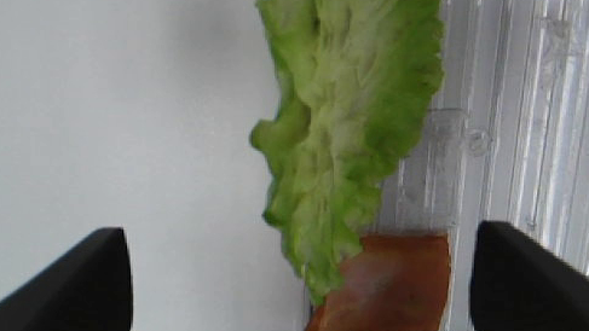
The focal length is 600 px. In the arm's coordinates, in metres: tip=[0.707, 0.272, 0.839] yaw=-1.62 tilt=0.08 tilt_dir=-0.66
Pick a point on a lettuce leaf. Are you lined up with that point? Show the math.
Lettuce leaf: at (353, 27)
Where the gripper would land: (293, 224)
Error right in the image ≈ 0.020 m
Error up in the image ≈ 0.038 m
Image right, in the arm's axes = (cos(yaw), sin(yaw)) = (cos(-1.62), sin(-1.62)) = (-0.049, -0.999)
Image up, in the arm's axes = (-sin(yaw), cos(yaw)) = (0.999, -0.049)
Move = error right × image right + error up × image up = 0.020 × (-0.049, -0.999) + 0.038 × (0.999, -0.049) = (0.037, -0.022) m
New position = tip + move = (0.707, 0.272) + (0.037, -0.022) = (0.744, 0.250) m
Distance to move = √(0.037² + (-0.022)²) = 0.043 m
Lined up (within 0.02 m)? 0.043 ≥ 0.02, so no
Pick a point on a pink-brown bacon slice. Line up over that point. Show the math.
Pink-brown bacon slice: at (393, 292)
Where the gripper would land: (293, 224)
Error right in the image ≈ 0.045 m
Error up in the image ≈ -0.071 m
Image right, in the arm's axes = (cos(yaw), sin(yaw)) = (cos(-1.62), sin(-1.62)) = (-0.049, -0.999)
Image up, in the arm's axes = (-sin(yaw), cos(yaw)) = (0.999, -0.049)
Move = error right × image right + error up × image up = 0.045 × (-0.049, -0.999) + (-0.071) × (0.999, -0.049) = (-0.073, -0.041) m
New position = tip + move = (0.707, 0.272) + (-0.073, -0.041) = (0.634, 0.231) m
Distance to move = √((-0.073)² + (-0.041)²) = 0.084 m
Already lined up (within 0.02 m)? 0.084 ≥ 0.02, so no
